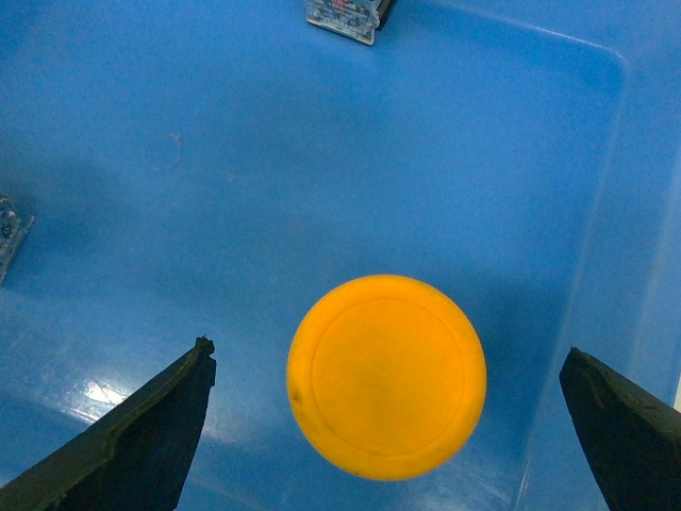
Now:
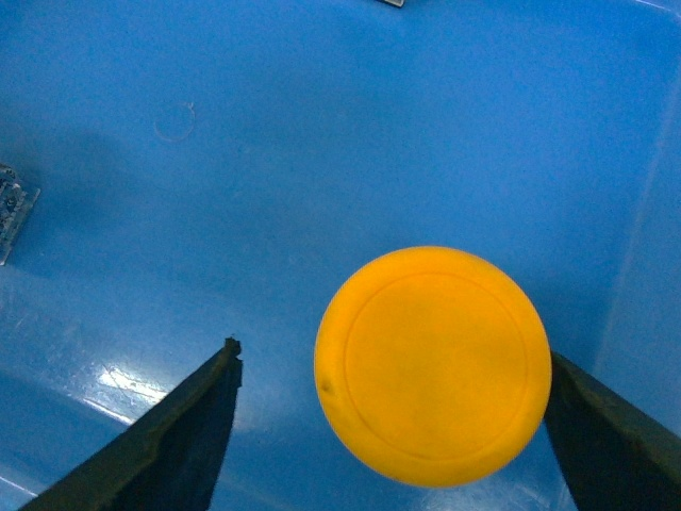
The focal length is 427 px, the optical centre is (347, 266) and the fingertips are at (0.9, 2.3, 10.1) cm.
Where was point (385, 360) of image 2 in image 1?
[346, 373]
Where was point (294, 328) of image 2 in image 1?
[275, 344]
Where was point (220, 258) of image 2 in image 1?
[206, 279]
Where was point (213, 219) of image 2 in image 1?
[199, 243]
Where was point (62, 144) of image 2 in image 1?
[55, 174]
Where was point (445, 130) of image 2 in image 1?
[417, 154]
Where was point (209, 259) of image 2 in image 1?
[195, 280]
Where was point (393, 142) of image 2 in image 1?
[369, 166]
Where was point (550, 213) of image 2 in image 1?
[512, 225]
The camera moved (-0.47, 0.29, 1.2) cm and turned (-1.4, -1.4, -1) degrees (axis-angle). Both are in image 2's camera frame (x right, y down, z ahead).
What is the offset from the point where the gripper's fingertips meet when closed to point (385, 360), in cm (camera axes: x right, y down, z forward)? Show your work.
In image 1: (346, 373)
Lens distortion: small
With the camera's turn undone = (346, 373) rotated by (1.4, 1.4, 1) degrees = (355, 362)
Parallax in x = 355 - 385 = -30 px
Pixels from centre = 355 - 347 = 8 px
Depth = (focal length × move right - pixels from centre × move ahead) / parallax = (427 × (-0.47) - 8 × 1.2) / (-30) = (-200.69 - 9.6) / (-30) = -210.29 / (-30) = 7.0 cm
Right of the camera = (x - centre x) × depth / focal length = (385 - 347) × 7.0 / 427 = 0.6 cm
Down from the camera = (y - centre y) × depth / focal length = (360 - 266) × 7.0 / 427 = 1.5 cm
From the fingertips = (right, down, depth) - fingertips = (0.6, 1.5, 7.0) - (0.9, 2.3, 10.1) = (-0.3, -0.8, -3.1) cm
Between the fingers? no
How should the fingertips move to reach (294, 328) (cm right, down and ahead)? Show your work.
In image 1: (275, 344)
Lens distortion: small
With the camera's turn undone = (275, 344) rotated by (1.4, 1.4, 1) degrees = (285, 332)
Parallax in x = 285 - 294 = -9 px, too small to triangulate
Estimated depth ≈ 14.3 cm
Right of the camera = (x - centre x) × depth / focal length = (294 - 347) × 14.3 / 427 = -1.8 cm
Down from the camera = (y - centre y) × depth / focal length = (328 - 266) × 14.3 / 427 = 2.1 cm
From the fingertips = (right, down, depth) - fingertips = (-1.8, 2.1, 14.3) - (0.9, 2.3, 10.1) = (-2.7, -0.2, 4.2) cm
Between the fingers? no
